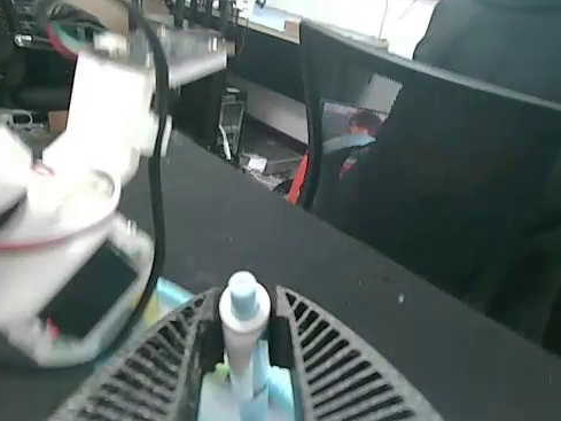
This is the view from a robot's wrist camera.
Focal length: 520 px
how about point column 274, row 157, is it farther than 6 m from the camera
No.

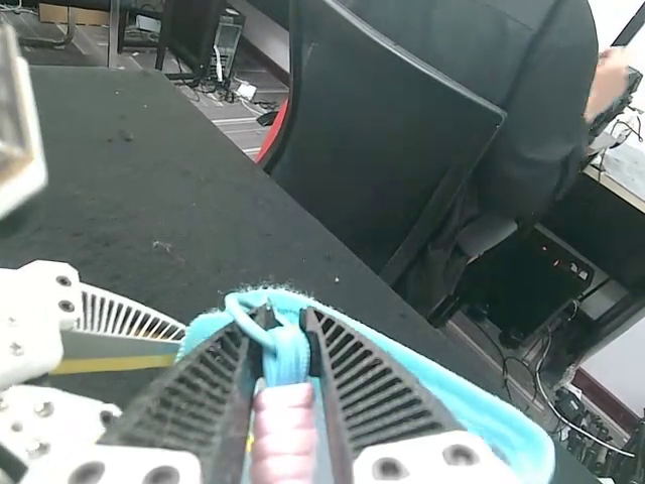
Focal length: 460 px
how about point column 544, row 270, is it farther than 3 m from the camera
No.

